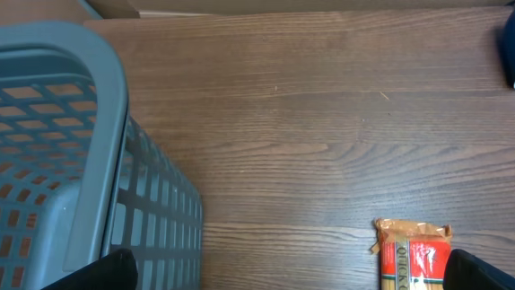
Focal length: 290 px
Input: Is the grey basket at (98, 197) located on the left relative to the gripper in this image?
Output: yes
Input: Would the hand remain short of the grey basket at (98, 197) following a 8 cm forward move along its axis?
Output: no
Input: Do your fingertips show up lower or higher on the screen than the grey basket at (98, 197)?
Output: lower
